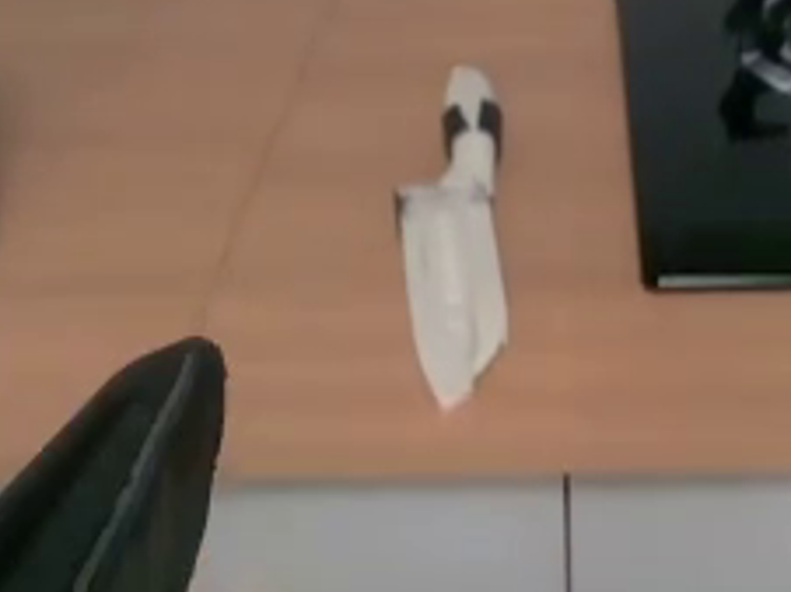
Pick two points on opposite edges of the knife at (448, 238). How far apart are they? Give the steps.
Real size ≈ 4.0 cm
Edges: (404, 239), (495, 237)
Size in pixels = √((495 - 404)² + (239 - 237)²) = 91 px
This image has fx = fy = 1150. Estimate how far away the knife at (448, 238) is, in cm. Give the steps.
Depth = focal length × real size / size in pixels = 1150 × 4.0 / 91 = 50.5 cm
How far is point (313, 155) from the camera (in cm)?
58.1
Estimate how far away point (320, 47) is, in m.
0.682
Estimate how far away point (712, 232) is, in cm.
51.8
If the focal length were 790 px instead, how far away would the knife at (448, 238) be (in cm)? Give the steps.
Depth = focal length × real size / size in pixels = 790 × 4.0 / 91 = 34.7 cm
